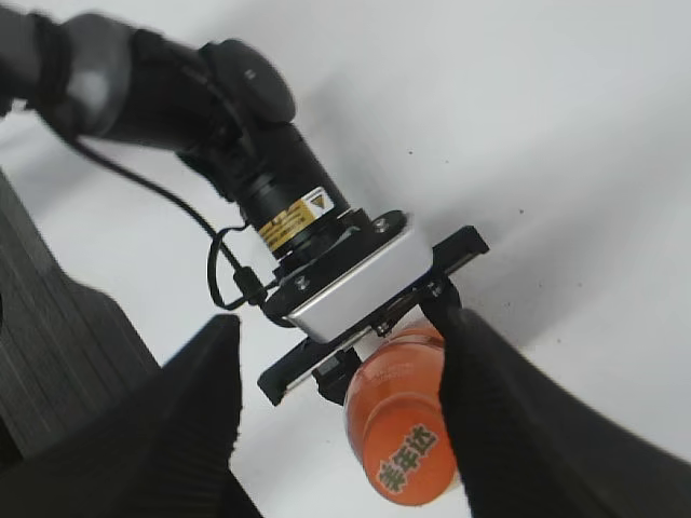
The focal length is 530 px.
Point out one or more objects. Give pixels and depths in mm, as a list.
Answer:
- cap (415, 471): 160 mm

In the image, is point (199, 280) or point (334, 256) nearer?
point (334, 256)

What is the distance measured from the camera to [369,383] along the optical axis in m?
0.210

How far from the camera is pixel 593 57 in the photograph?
0.408 metres

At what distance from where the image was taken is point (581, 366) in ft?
1.239

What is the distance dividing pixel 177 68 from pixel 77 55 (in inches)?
1.73

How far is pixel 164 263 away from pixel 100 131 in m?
0.225

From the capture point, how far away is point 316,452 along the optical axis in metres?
0.410

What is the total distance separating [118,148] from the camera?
485 millimetres

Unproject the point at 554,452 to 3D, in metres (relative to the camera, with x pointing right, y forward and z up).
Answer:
(0.026, 0.068, -0.027)

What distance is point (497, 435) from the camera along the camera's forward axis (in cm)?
8.5

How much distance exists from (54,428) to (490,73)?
138.0 centimetres

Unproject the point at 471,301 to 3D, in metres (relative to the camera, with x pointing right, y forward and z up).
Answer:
(0.094, 0.402, -0.047)

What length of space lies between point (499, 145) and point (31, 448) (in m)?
1.434

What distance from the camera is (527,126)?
41.1 cm

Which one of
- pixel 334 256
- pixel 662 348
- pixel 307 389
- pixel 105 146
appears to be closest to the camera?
pixel 334 256

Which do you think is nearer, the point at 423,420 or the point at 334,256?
the point at 423,420

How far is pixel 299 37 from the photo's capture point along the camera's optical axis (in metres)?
0.466
